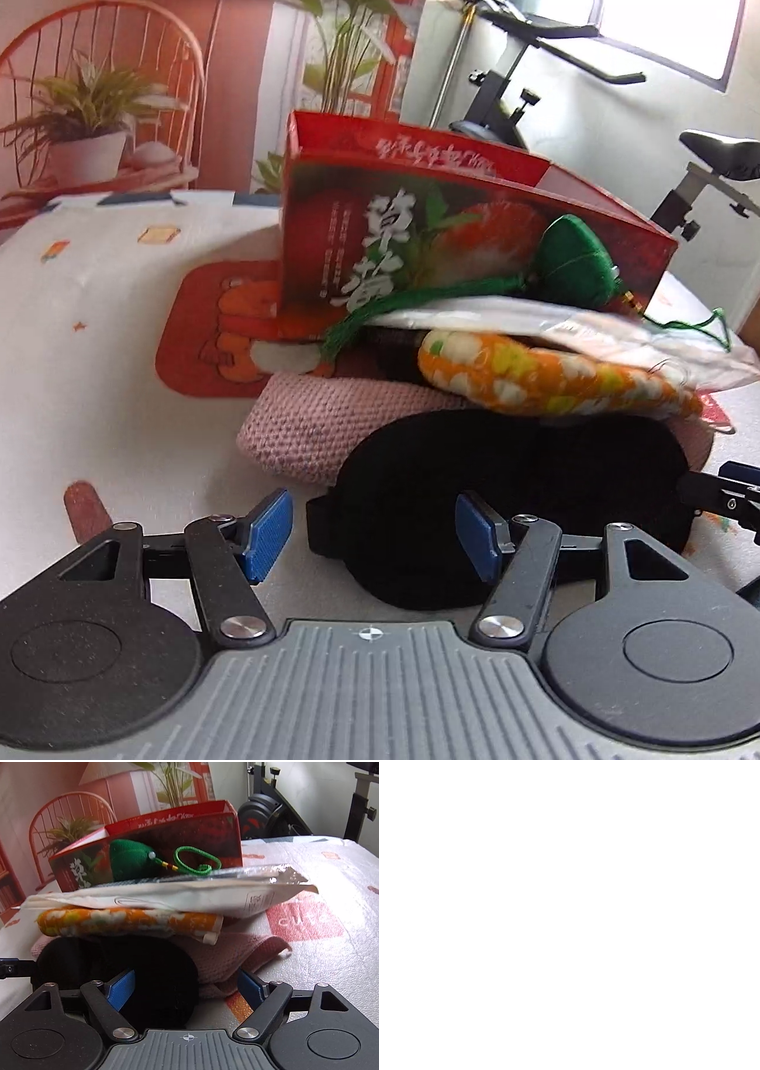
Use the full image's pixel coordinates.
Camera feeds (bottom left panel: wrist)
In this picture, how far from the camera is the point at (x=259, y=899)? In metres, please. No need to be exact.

0.17 m

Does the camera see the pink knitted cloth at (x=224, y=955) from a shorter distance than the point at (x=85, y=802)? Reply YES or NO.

YES

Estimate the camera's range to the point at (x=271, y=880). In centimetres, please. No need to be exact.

16 cm

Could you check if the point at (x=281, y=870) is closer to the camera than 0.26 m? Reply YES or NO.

YES

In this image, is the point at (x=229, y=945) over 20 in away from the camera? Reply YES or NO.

NO

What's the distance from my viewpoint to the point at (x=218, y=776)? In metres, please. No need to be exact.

1.20 m

